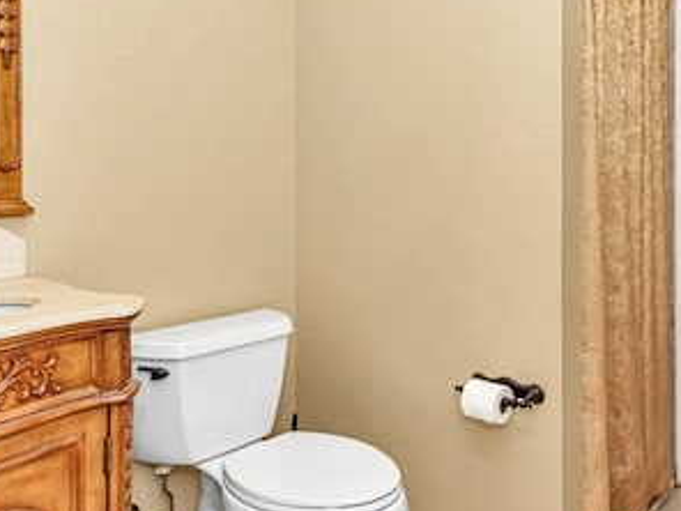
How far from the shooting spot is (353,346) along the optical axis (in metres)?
2.36

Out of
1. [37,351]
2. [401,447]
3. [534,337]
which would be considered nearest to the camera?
[37,351]

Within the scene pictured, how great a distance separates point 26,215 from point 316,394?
100 centimetres

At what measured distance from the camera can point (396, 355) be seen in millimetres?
2248

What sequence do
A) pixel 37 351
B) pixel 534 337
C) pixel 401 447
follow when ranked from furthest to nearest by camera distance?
pixel 401 447 → pixel 534 337 → pixel 37 351

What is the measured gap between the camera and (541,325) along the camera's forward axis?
191 cm

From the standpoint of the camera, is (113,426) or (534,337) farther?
(534,337)

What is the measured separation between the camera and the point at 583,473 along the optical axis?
204 centimetres

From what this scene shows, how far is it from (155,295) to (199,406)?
12.9 inches

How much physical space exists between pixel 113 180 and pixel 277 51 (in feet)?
2.08

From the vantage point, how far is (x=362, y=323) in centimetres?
233

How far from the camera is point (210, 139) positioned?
7.32 feet

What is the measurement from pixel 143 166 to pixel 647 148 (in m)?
1.49

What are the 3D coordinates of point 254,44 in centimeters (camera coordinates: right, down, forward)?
(-25, -62, 230)

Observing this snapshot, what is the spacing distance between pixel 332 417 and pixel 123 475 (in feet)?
3.16

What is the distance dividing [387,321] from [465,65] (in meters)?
0.76

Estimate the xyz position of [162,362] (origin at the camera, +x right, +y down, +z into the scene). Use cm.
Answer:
(-40, 24, 197)

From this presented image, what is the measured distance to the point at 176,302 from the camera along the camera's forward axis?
220 centimetres

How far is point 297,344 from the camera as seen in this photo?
2.52 metres

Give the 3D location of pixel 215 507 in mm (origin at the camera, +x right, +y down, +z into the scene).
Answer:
(-297, 624, 2125)

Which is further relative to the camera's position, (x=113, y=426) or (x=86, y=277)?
(x=86, y=277)

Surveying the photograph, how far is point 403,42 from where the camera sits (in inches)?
83.0
